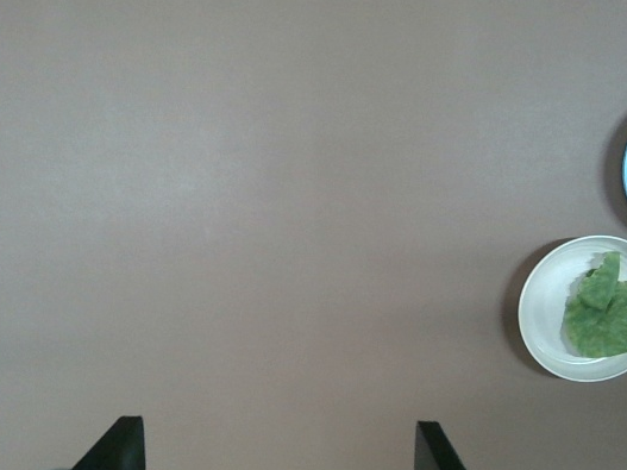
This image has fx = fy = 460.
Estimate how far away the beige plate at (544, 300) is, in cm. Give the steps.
Physical size ≈ 19.7 cm
Opposite edges: (594, 236), (594, 381)
Size in the image = 381 − 236 = 145 px
Depth = focal length × physical size ÷ size in the image = 460 × 19.7 ÷ 145 = 62.5 cm
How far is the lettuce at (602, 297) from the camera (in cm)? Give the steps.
Physical size ≈ 13.4 cm
Opposite edges: (602, 258), (602, 357)
Size in the image = 357 − 258 = 99 px
Depth = focal length × physical size ÷ size in the image = 460 × 13.4 ÷ 99 = 62.3 cm
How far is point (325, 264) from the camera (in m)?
0.62
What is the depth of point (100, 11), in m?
0.58
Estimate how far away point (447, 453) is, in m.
0.13
